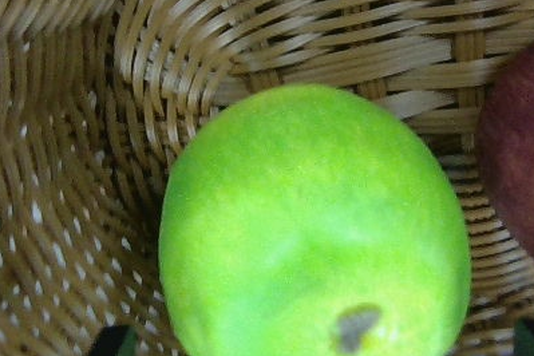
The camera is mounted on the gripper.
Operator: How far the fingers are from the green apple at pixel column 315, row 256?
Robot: About 3.3 cm straight-line.
